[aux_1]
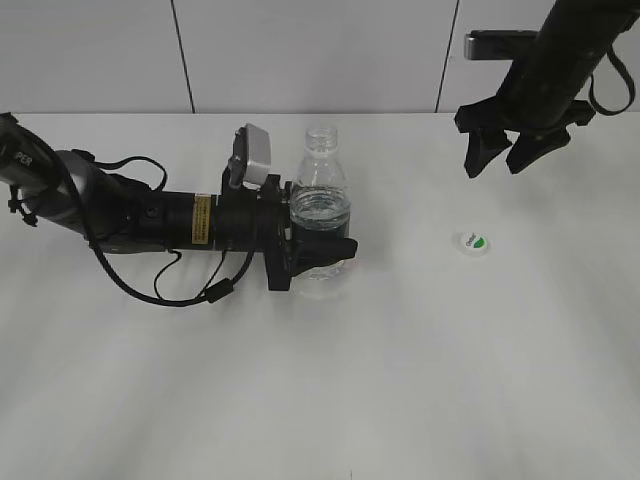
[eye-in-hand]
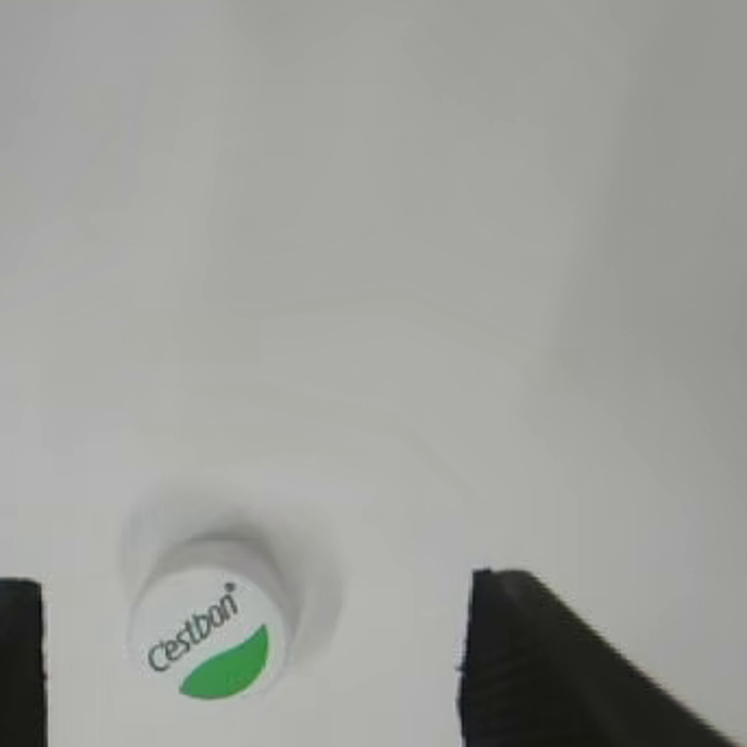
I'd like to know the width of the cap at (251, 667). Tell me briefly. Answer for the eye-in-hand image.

roughly 3.0 centimetres

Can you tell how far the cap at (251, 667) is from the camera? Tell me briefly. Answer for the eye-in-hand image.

About 20.0 centimetres.

